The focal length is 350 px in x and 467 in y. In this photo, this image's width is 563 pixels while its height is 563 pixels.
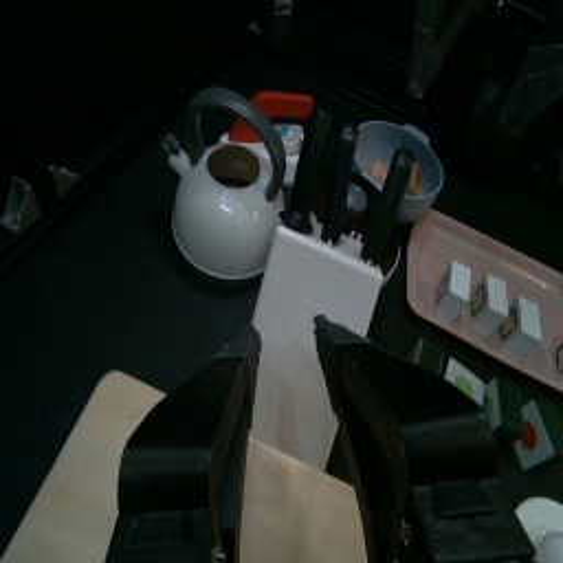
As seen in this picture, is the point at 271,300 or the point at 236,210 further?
the point at 236,210

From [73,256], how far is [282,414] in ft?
0.872

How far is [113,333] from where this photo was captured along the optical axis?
0.325 metres

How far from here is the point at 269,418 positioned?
0.788 feet

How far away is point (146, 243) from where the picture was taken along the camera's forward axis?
0.382m

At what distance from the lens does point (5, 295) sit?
32.6 cm

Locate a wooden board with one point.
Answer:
(91, 471)

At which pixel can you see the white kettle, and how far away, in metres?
(221, 210), 0.335 metres

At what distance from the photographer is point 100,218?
38.8 cm

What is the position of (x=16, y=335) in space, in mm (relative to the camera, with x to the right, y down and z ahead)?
(-241, 35, 309)

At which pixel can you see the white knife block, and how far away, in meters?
(333,276), 0.218 meters

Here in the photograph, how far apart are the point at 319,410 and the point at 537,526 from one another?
0.219 m

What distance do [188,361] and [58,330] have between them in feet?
0.401

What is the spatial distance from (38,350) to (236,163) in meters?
0.233

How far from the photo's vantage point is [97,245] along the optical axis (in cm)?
37.0

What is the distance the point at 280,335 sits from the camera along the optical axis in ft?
0.754

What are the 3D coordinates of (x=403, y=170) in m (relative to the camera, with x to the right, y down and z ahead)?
(0.074, -0.052, 0.210)

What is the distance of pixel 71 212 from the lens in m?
0.385

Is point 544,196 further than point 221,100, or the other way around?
point 544,196
